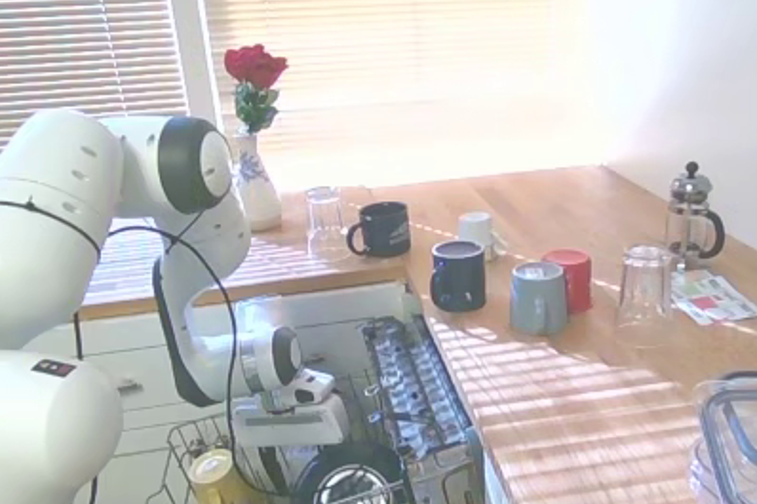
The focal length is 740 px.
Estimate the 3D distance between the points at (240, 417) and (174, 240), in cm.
42.0
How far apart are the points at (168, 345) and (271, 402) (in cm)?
21.3
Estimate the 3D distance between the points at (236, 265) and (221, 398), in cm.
24.0
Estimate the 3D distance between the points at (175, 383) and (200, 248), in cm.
25.2
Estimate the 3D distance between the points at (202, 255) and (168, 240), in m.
0.047
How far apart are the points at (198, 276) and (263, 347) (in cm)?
16.8
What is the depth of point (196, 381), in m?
1.056
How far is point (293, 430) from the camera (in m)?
1.210
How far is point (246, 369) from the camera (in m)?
1.062
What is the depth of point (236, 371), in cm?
106.1
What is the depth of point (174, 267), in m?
0.938
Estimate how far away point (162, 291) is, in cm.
96.6
